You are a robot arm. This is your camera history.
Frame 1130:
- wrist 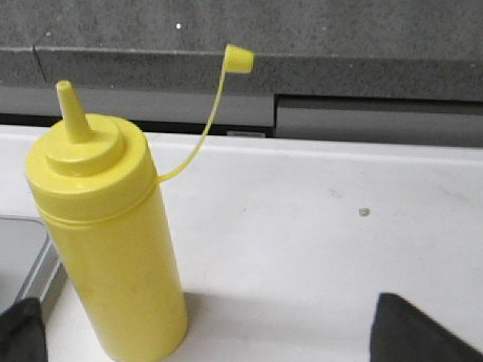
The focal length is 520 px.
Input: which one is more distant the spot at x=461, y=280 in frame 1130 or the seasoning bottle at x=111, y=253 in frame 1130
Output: The spot at x=461, y=280 in frame 1130
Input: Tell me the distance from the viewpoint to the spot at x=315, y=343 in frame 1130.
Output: 34.6cm
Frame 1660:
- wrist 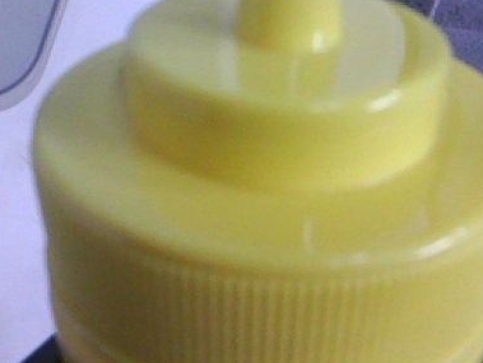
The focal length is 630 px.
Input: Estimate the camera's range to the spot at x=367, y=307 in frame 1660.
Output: 5.9cm
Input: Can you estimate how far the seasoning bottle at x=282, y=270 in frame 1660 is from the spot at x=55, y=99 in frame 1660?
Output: 3.7cm
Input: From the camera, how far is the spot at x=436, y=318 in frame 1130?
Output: 35.8cm
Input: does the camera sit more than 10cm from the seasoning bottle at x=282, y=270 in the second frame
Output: Nope
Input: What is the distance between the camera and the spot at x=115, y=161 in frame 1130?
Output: 23.6cm
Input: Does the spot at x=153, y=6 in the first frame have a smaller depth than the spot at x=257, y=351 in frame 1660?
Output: Nope
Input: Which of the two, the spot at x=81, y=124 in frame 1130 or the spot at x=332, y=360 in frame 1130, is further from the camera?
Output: The spot at x=332, y=360 in frame 1130
